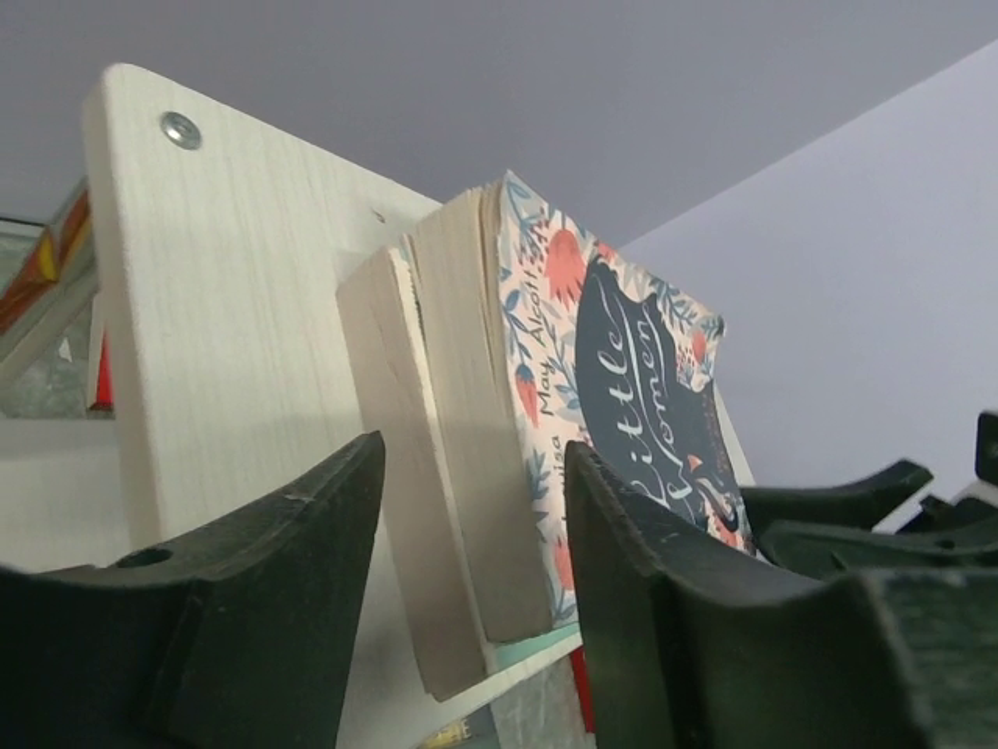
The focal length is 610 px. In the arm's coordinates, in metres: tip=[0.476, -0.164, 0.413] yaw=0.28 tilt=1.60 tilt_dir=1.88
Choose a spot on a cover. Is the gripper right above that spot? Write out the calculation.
Cover: at (612, 350)
Going straight down, the gripper lands at: (353, 511)
Offset right in the picture ≈ 0.061 m
Offset up in the picture ≈ 0.073 m
Picture right, in the arm's axes = (cos(yaw), sin(yaw)) = (cos(0.28), sin(0.28)) = (0.961, 0.276)
Picture up, in the arm's axes = (-sin(yaw), cos(yaw)) = (-0.276, 0.961)
Move = offset right × picture right + offset up × picture up = 0.061 × (0.961, 0.276) + 0.073 × (-0.276, 0.961) = (0.038, 0.087) m
Target = tip + move = (0.476, -0.164) + (0.038, 0.087) = (0.514, -0.077) m
Distance to move = √(0.038² + 0.087²) = 0.095 m
Lined up (within 0.02 m)? 0.095 ≥ 0.02, so no
